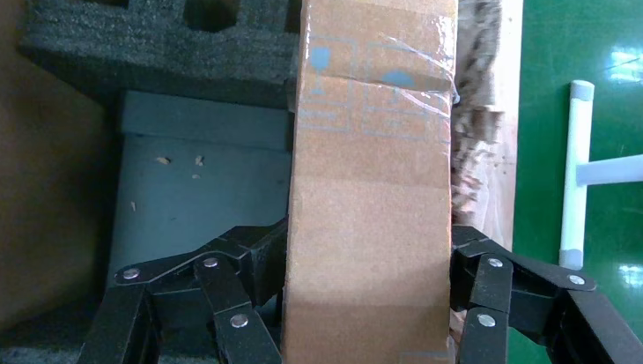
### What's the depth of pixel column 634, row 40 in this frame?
380 millimeters

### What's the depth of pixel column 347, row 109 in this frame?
124 millimeters

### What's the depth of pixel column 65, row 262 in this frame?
347 millimeters

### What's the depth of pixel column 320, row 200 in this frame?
121 millimeters

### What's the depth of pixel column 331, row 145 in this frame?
123 millimeters

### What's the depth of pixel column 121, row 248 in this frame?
386 millimeters

